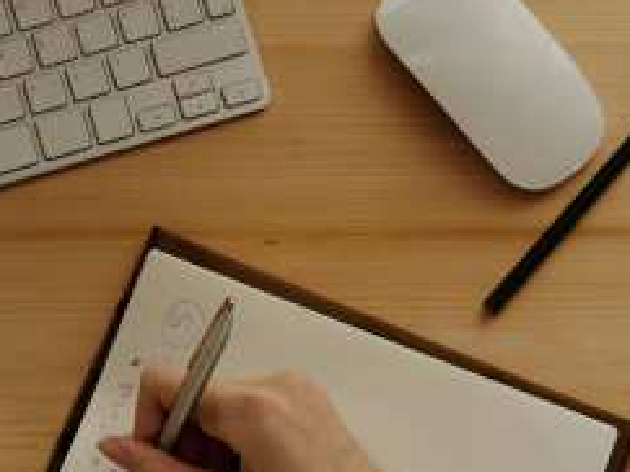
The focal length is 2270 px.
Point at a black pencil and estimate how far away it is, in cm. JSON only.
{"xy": [610, 169], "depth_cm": 96.8}
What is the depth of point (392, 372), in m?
0.95
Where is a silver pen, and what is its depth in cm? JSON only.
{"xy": [198, 377], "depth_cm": 88.2}
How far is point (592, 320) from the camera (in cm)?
95.9
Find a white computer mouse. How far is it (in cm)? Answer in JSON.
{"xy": [493, 71], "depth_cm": 96.2}
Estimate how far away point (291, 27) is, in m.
0.98
